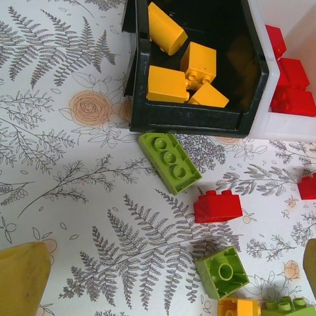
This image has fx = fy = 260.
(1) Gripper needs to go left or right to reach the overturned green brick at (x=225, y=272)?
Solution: Right, I think.
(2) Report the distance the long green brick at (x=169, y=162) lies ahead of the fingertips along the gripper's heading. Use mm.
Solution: Around 149 mm forward.
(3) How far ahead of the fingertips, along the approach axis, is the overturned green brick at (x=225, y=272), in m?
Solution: I'd say 0.080 m.
